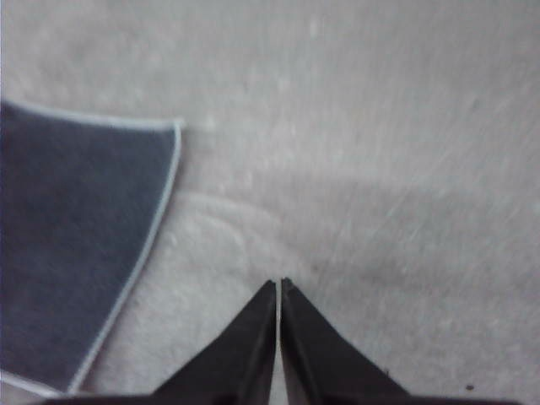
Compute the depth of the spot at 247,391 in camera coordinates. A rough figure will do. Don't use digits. seven centimetres
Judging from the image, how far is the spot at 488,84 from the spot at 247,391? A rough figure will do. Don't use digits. thirty-nine centimetres
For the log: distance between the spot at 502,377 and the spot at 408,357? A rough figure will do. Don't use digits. six centimetres
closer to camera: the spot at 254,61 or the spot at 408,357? the spot at 408,357
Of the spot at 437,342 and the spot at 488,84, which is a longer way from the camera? the spot at 488,84
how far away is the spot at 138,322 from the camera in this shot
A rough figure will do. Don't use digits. thirty centimetres
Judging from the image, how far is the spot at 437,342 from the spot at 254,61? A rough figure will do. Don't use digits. thirty-two centimetres
